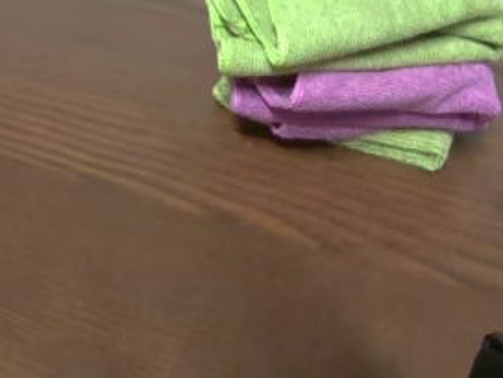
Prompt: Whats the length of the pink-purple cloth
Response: 14.5 cm.

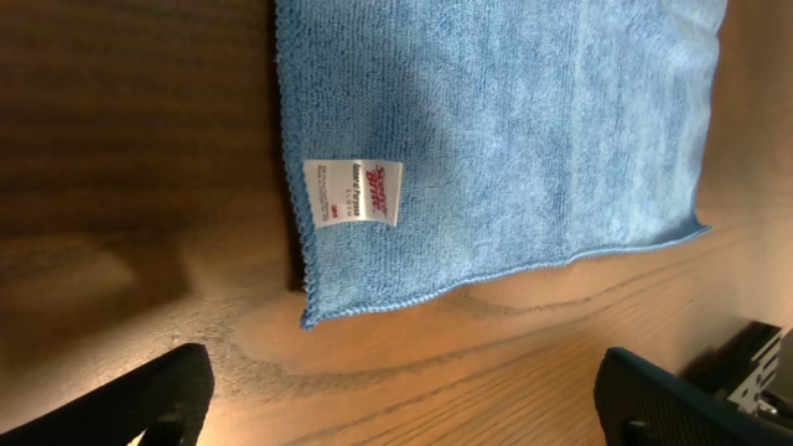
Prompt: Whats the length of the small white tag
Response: 2.8 cm.

